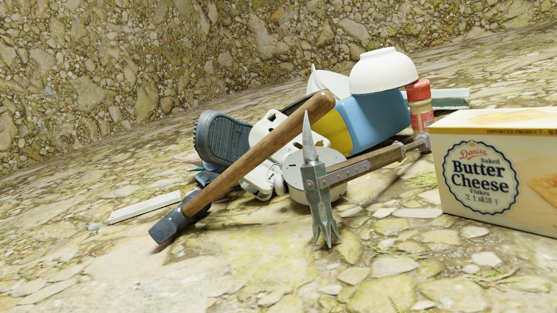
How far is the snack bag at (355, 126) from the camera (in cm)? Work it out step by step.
Opposite edges: (312, 129), (399, 88)
Real size across the view ≈ 19.2 cm
Size in the image = sqrt((399 - 312)^2 + (129 - 88)^2) = 96 px
Focal length ≈ 400 px
Distance from the camera = focal length * real size / size in the image = 400 * 19.2 / 96 = 80.0 cm
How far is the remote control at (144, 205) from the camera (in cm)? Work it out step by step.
Opposite edges: (107, 219), (180, 194)
Real size across the view ≈ 14.8 cm
Size in the image = sqrt((180 - 107)^2 + (219 - 194)^2) = 77 px
Distance from the camera = focal length * real size / size in the image = 400 * 14.8 / 77 = 76.9 cm
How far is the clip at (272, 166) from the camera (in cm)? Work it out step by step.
Opposite edges: (320, 134), (259, 200)
Real size across the view ≈ 14.9 cm
Size in the image = sqrt((320 - 259)^2 + (200 - 134)^2) = 90 px
Distance from the camera = focal length * real size / size in the image = 400 * 14.9 / 90 = 66.2 cm
